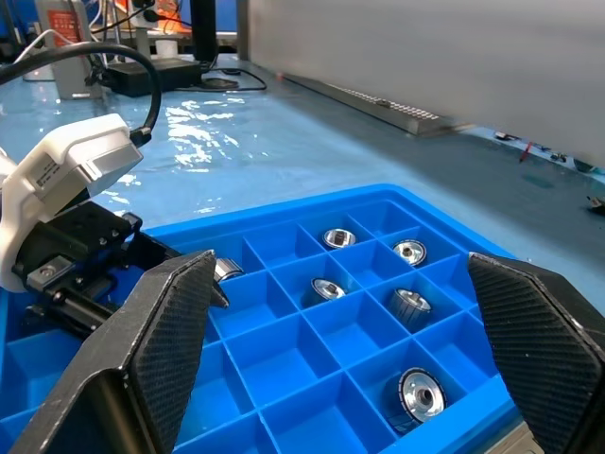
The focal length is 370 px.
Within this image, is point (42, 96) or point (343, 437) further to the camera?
point (42, 96)

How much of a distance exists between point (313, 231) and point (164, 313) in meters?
0.294

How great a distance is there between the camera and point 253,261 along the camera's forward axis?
0.309 metres

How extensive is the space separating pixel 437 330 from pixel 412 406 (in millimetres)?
62

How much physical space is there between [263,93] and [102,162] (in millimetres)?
831

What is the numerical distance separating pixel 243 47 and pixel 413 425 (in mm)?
1334

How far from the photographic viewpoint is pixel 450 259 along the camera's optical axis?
0.328 metres

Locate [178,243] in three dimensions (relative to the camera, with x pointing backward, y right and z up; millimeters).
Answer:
(-292, -94, -12)

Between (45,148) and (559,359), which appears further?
(45,148)

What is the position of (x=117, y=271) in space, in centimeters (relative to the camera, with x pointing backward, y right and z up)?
(-24.6, -12.0, -2.9)

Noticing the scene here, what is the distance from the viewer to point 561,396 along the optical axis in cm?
6.6

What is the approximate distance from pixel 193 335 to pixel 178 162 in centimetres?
49.7

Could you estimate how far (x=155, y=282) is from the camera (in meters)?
0.077

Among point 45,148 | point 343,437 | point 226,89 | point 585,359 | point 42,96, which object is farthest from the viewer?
point 226,89

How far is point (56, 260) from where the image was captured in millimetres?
199

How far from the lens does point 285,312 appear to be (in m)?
0.275

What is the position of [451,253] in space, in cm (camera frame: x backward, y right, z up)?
(-33.9, 13.9, -2.2)

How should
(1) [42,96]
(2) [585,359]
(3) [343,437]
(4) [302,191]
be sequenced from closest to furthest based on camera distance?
(2) [585,359] → (3) [343,437] → (4) [302,191] → (1) [42,96]

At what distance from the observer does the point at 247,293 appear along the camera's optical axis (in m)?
0.284

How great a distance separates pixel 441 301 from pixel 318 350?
0.372 ft

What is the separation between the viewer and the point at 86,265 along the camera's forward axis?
21.0 cm

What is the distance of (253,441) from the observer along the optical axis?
0.199 m
